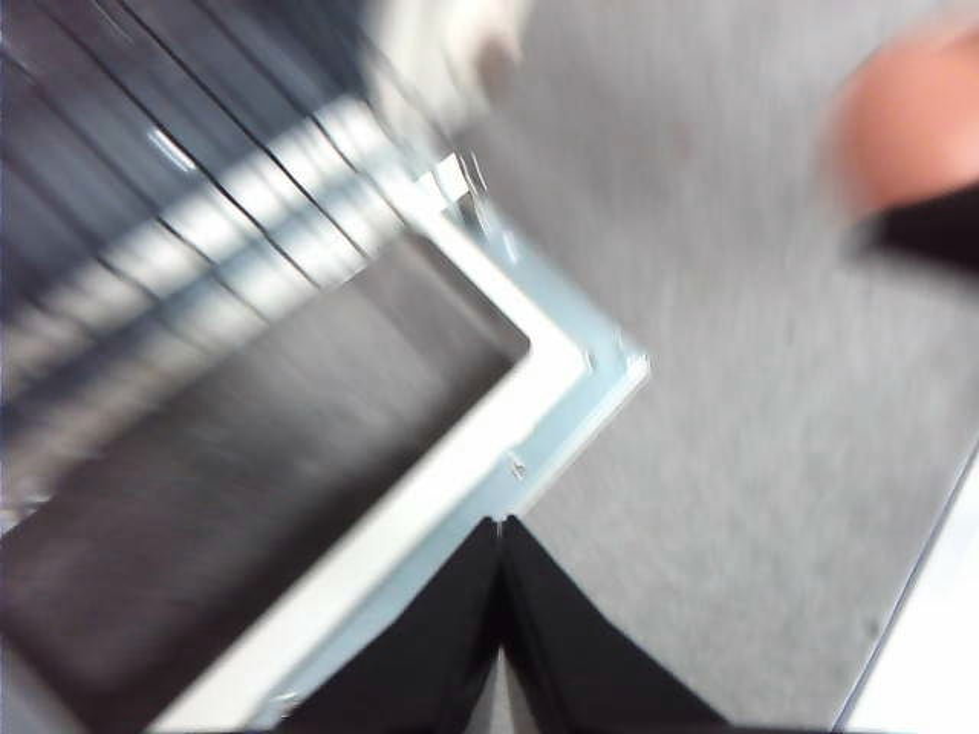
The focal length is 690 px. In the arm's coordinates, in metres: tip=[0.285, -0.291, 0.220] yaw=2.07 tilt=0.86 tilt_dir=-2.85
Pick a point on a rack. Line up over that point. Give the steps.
Rack: at (138, 199)
Where the gripper would land: (397, 648)
Gap right in the image ≈ -0.133 m
Gap up in the image ≈ 0.183 m
Image right, in the arm's axes = (cos(yaw), sin(yaw)) = (cos(2.07), sin(2.07)) = (-0.479, 0.878)
Image up, in the arm's axes = (-sin(yaw), cos(yaw)) = (-0.878, -0.479)
Move = gap right × image right + gap up × image up = -0.133 × (-0.479, 0.878) + 0.183 × (-0.878, -0.479) = (-0.097, -0.204) m
Goal = tip + move = (0.285, -0.291) + (-0.097, -0.204) = (0.188, -0.495) m
Distance to move = √((-0.097)² + (-0.204)²) = 0.226 m
Lined up already (within 0.02 m)? 0.226 ≥ 0.02, so no
